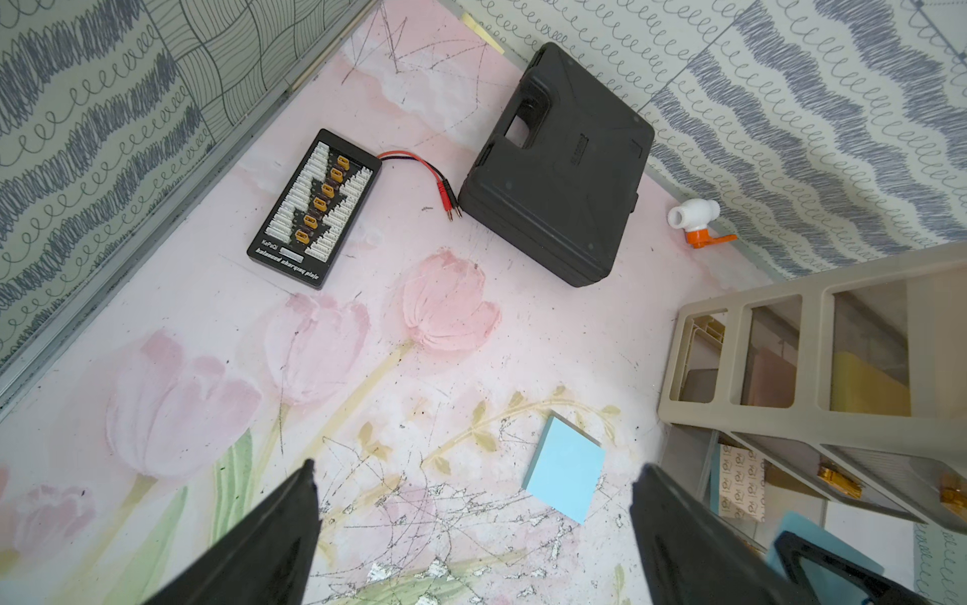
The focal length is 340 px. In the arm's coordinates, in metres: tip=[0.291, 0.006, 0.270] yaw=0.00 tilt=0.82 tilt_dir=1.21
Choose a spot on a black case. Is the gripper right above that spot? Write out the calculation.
Black case: pixel (549, 192)
Spot straight below the gripper: (384, 425)
Gap right in the picture ≈ 0.150 m
Gap up in the picture ≈ 0.223 m
Picture right, in the arm's axes = (cos(yaw), sin(yaw)) = (cos(0.00), sin(0.00)) = (1.000, 0.000)
Picture up, in the arm's axes = (-sin(yaw), cos(yaw)) = (0.000, 1.000)
Move = gap right × picture right + gap up × picture up = 0.150 × (1.000, 0.000) + 0.223 × (0.000, 1.000) = (0.150, 0.223) m
Target = tip + move = (0.291, 0.006) + (0.150, 0.223) = (0.441, 0.229) m
Length of the move = √(0.150² + 0.223²) = 0.269 m
Lined up (within 0.02 m)? 0.269 ≥ 0.02, so no
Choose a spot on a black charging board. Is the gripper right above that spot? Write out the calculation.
Black charging board: pixel (300, 238)
Spot straight below the gripper: (384, 425)
Gap right in the picture ≈ -0.089 m
Gap up in the picture ≈ 0.157 m
Picture right, in the arm's axes = (cos(yaw), sin(yaw)) = (cos(0.00), sin(0.00)) = (1.000, 0.000)
Picture up, in the arm's axes = (-sin(yaw), cos(yaw)) = (0.000, 1.000)
Move = gap right × picture right + gap up × picture up = -0.089 × (1.000, 0.000) + 0.157 × (0.000, 1.000) = (-0.089, 0.157) m
Target = tip + move = (0.291, 0.006) + (-0.089, 0.157) = (0.202, 0.163) m
Length of the move = √((-0.089)² + 0.157²) = 0.180 m
Lined up (within 0.02 m)? 0.180 ≥ 0.02, so no
